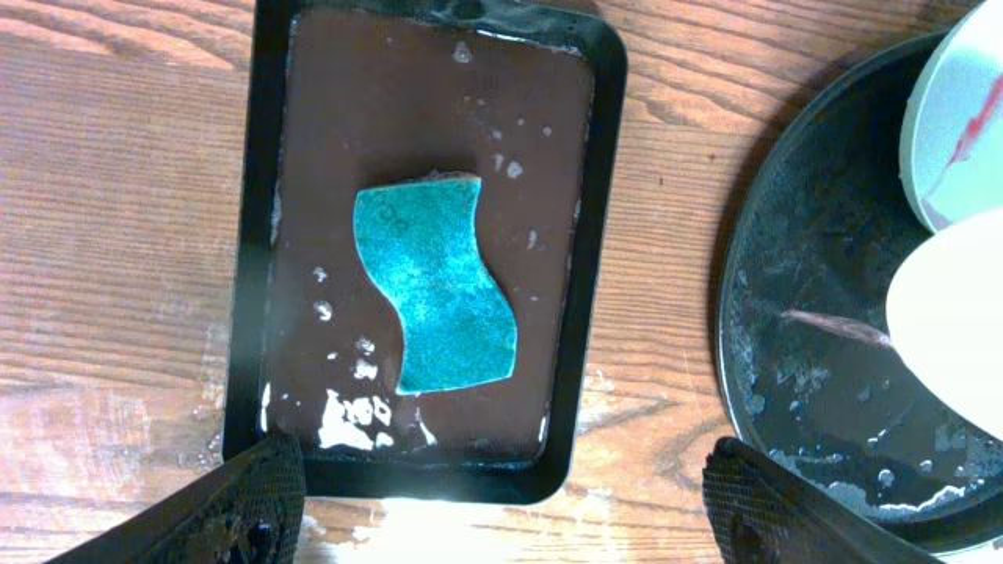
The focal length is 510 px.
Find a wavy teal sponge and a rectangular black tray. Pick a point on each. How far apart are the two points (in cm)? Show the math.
Wavy teal sponge: at (436, 282), depth ≈ 28.7 cm
Rectangular black tray: at (251, 235), depth ≈ 26.3 cm
Gap in the image plane ≈ 9.6 cm
Depth gap = 28.7 - 26.3 = 2.4 cm
Total distance = √(gap in the image plane² + depth gap²) = √(9.6² + 2.4²) = 9.9 cm
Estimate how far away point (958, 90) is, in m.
0.320
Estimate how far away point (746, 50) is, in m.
0.323
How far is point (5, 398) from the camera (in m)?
0.278
